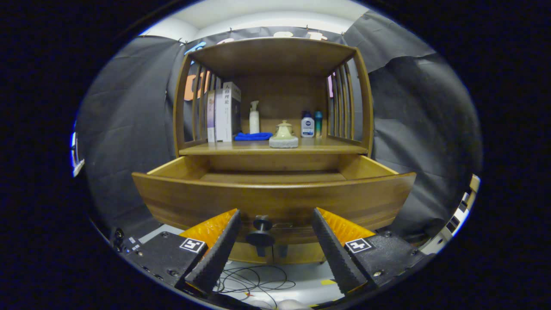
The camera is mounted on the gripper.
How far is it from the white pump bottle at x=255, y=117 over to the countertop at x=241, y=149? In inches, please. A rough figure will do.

12 inches

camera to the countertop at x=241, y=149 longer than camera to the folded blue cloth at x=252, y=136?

no

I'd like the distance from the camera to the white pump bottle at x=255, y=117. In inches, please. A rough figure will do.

23 inches

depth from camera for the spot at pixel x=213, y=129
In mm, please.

490 millimetres

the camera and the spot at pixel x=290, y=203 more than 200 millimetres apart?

no

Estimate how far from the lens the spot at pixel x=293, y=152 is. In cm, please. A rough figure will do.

32 centimetres

